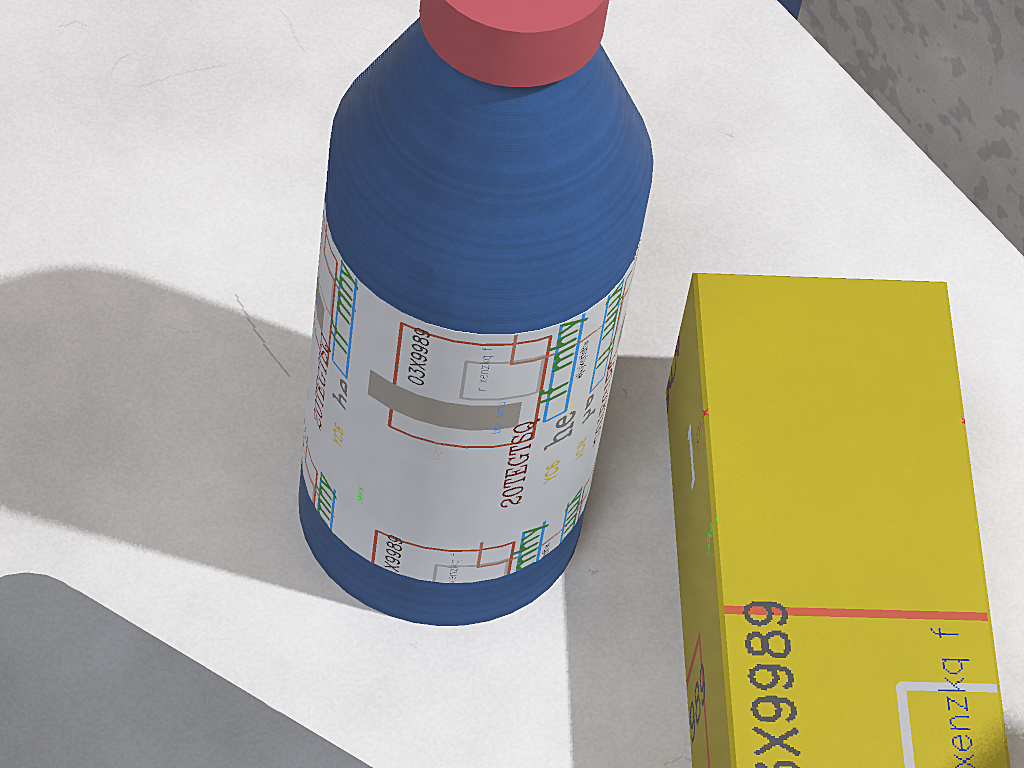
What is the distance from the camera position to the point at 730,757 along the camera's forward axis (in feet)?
2.007

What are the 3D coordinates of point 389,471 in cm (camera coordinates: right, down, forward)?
(-2.2, 1.6, 63.3)

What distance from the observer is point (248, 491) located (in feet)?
2.240

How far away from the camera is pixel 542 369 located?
1.994ft

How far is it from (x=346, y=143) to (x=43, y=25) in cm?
17.5

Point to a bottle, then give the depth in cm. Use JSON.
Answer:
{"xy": [469, 307], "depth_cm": 59.0}

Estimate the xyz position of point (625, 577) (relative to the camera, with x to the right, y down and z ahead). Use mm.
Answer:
(22, 37, 679)

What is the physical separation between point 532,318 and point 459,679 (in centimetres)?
9.6

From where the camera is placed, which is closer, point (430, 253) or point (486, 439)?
point (430, 253)

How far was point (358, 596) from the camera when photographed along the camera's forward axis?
66.9 cm

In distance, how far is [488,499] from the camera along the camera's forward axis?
636mm

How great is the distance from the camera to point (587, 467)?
0.653m

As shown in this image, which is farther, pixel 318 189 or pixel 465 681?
pixel 318 189

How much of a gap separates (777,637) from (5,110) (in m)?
0.211

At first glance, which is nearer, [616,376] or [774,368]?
[774,368]

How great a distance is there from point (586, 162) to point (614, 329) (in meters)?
0.047

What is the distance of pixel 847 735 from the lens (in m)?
0.616

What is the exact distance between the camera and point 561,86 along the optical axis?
22.47 inches
